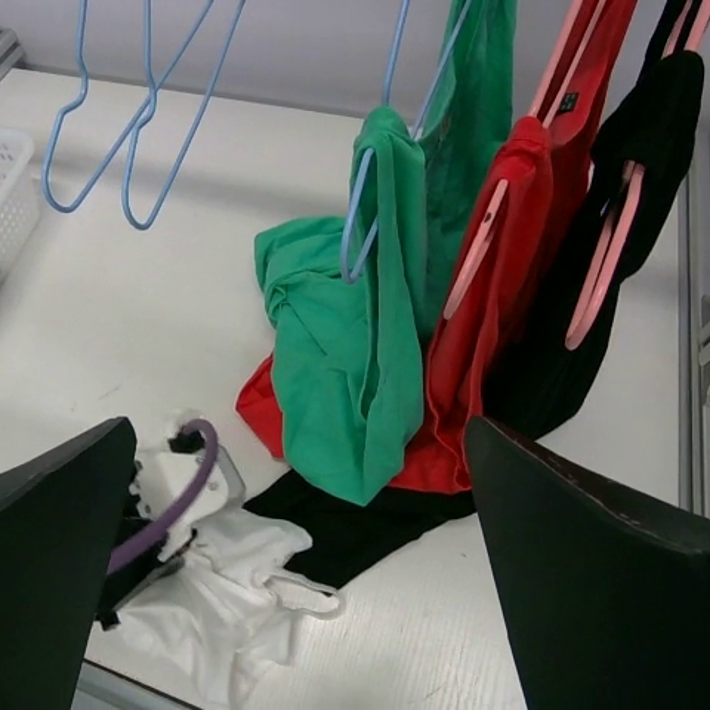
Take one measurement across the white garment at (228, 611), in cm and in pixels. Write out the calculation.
True span ≈ 15.4 cm
Endpoints: (179, 667), (302, 529)
Span in pixels = √((302 - 179)² + (667 - 529)²) = 185 px
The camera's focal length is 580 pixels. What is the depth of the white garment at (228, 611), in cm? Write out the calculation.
Depth = focal length × true span / span in pixels = 580 × 15.4 / 185 = 48.3 cm
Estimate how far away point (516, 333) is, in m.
0.38
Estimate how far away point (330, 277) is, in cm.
55.0
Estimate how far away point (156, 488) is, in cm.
35.9
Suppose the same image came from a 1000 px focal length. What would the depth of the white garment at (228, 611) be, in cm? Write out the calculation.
Depth = focal length × true span / span in pixels = 1000 × 15.4 / 185 = 83.2 cm
